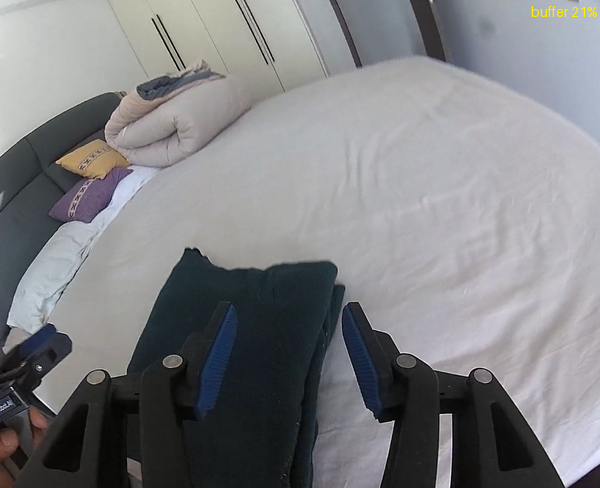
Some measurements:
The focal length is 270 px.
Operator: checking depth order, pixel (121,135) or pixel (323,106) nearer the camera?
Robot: Pixel (323,106).
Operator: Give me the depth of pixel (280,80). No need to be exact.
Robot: 2.5m.
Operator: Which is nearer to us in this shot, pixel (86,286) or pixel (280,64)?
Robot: Pixel (86,286).
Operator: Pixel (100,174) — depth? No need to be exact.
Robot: 1.3m.
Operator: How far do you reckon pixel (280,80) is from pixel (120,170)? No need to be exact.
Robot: 1.9m.
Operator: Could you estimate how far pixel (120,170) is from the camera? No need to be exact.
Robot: 1.3m.
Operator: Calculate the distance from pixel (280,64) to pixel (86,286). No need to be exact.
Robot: 2.6m.
